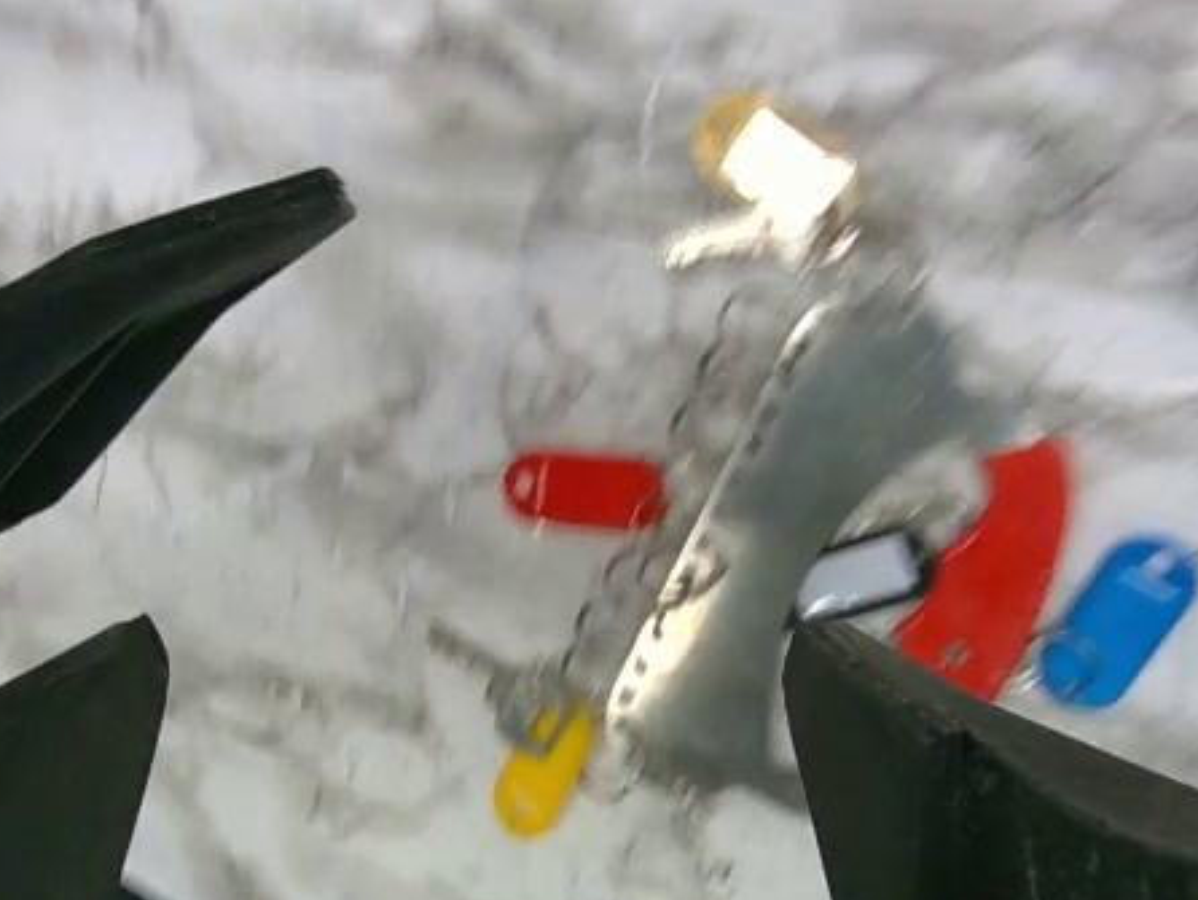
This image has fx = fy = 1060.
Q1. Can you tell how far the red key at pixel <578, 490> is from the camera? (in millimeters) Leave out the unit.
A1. 308

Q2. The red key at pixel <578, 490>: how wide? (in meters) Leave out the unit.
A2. 0.020

